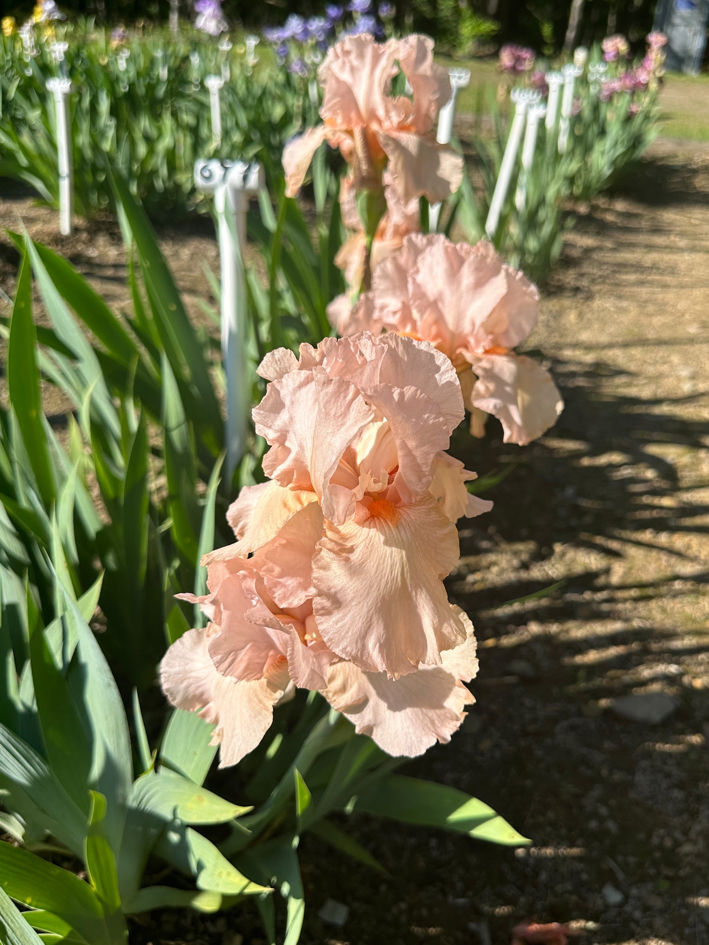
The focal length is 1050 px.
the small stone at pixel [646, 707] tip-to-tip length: 3.1 inches
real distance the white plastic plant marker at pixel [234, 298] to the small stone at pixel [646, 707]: 26.2 inches
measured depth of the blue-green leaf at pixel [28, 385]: 39.2 inches
